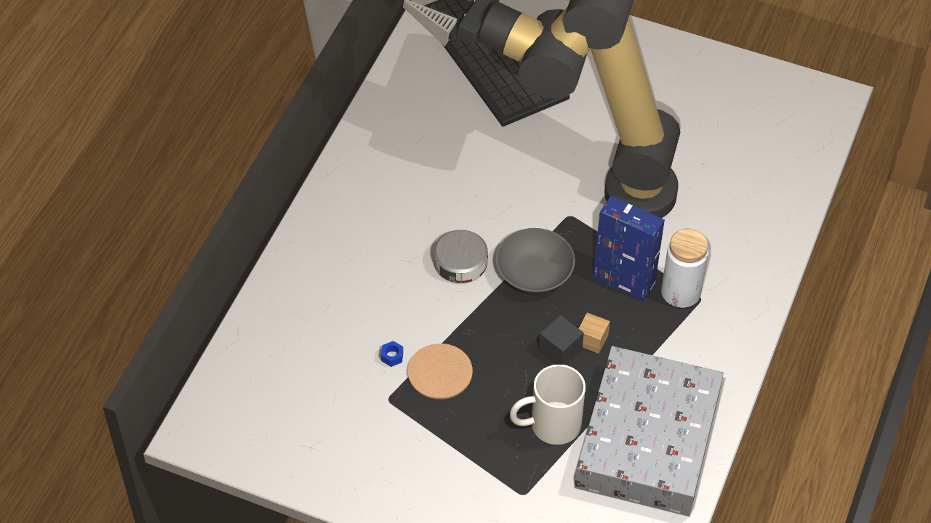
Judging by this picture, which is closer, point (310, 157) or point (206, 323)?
point (206, 323)

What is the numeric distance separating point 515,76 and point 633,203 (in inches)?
13.38

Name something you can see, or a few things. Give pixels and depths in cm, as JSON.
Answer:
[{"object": "cube", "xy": [561, 341], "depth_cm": 286.4}, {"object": "box", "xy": [649, 431], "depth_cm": 275.7}]

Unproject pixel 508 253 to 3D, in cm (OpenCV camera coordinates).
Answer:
(6.8, -1.2, 300.0)

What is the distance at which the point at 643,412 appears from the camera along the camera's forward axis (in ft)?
9.108

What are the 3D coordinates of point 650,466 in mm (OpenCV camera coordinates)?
(265, 295, 2722)

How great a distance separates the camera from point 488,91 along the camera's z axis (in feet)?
10.497

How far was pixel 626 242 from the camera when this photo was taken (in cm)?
287.6

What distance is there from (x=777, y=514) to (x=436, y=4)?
4.071 ft

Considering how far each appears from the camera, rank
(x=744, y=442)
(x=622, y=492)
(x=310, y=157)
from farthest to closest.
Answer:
(x=744, y=442), (x=310, y=157), (x=622, y=492)

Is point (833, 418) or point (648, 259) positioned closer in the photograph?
point (648, 259)

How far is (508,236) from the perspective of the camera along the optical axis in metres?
2.997

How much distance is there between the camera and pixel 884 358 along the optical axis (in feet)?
13.038

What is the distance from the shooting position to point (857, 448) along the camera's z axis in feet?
12.613

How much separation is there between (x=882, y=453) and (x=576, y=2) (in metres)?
0.769

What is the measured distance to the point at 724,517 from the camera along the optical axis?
374.9 centimetres

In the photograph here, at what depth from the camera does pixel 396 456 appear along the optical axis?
2799 millimetres

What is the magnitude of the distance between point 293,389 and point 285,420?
0.183 ft
